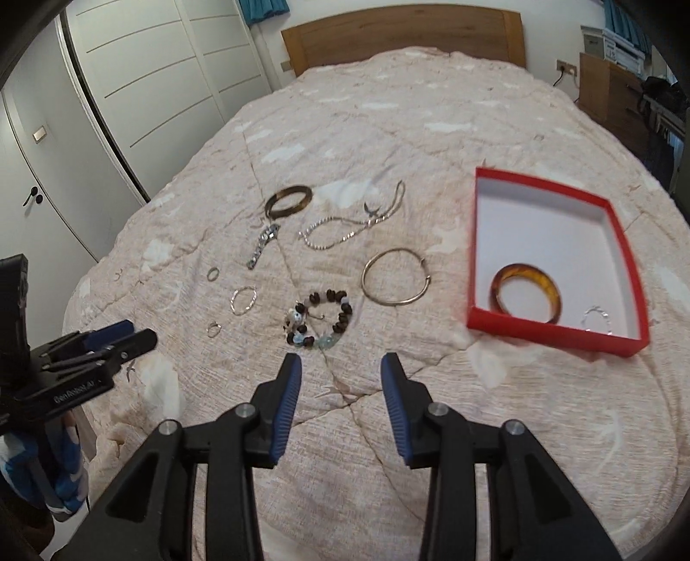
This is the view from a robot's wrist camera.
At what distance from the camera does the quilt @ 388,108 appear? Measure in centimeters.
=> 59.4
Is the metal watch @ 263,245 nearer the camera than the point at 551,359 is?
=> No.
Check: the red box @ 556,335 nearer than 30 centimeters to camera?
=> Yes.
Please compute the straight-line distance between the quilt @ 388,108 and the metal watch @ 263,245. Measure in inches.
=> 22.1
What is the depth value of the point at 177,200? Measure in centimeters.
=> 51.5
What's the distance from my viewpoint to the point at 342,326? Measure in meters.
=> 0.233
